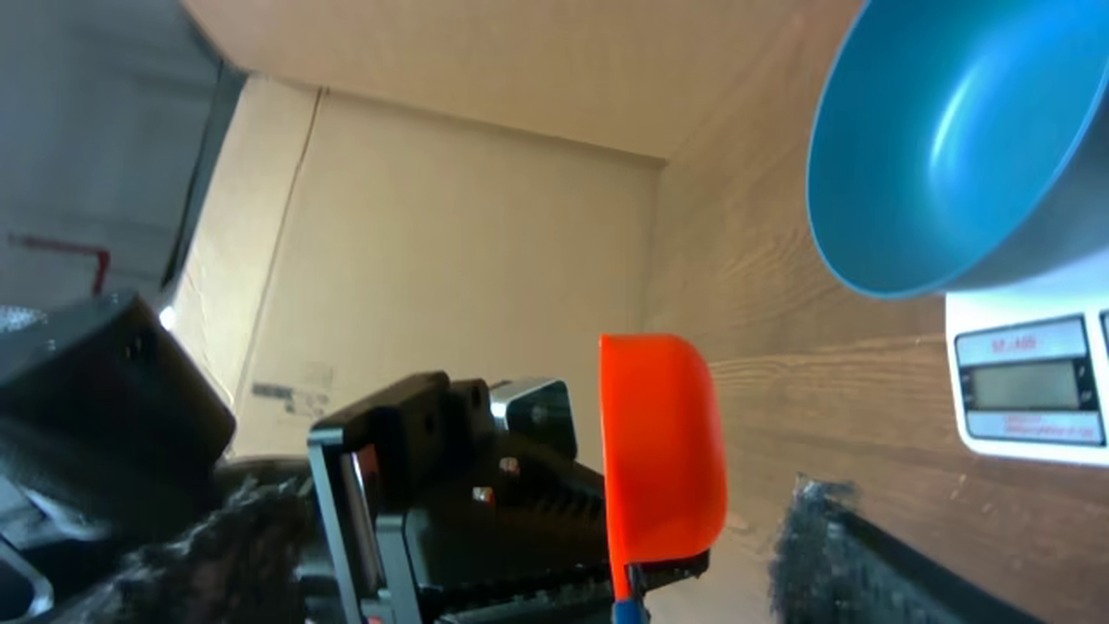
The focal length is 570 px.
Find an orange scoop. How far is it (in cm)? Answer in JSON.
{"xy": [661, 413], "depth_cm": 13.6}
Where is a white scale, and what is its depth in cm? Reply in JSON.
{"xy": [1026, 326], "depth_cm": 26.5}
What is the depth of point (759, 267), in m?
0.59
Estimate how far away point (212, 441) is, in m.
0.18
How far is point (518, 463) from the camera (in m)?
0.19
